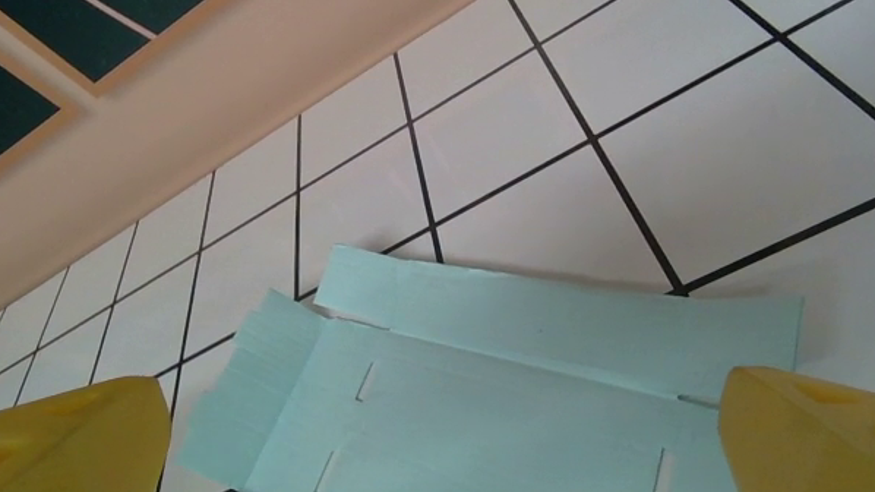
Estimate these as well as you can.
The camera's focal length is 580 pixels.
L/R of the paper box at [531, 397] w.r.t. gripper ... right
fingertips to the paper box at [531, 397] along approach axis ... 11 centimetres
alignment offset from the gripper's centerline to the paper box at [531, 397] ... right by 4 centimetres, then down by 11 centimetres
